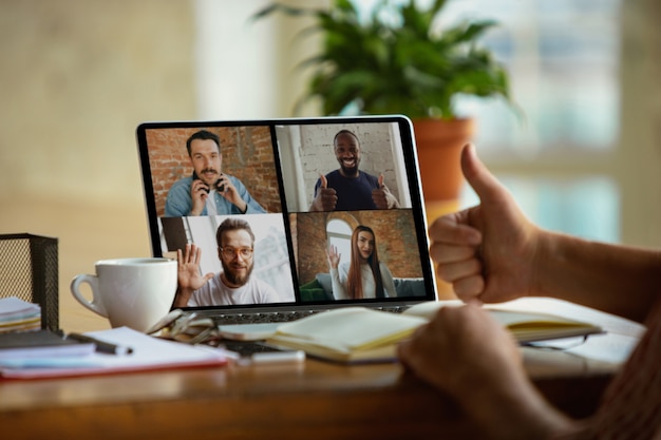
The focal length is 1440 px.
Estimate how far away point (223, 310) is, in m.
1.427
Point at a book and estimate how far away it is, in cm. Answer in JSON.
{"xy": [397, 327], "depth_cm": 124.7}
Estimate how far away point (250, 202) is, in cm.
146.8
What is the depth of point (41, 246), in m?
1.370
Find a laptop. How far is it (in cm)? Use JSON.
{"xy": [290, 214], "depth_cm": 146.9}
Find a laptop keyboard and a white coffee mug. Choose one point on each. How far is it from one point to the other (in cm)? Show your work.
Laptop keyboard: at (281, 316), depth ≈ 141.4 cm
White coffee mug: at (130, 290), depth ≈ 135.2 cm
Offset in the image plane ≈ 14.3 cm
Depth offset = 141.4 − 135.2 = 6.2 cm
Distance = √(offset in the image plane² + depth offset²) = √(14.3² + 6.2²) = 15.6 cm
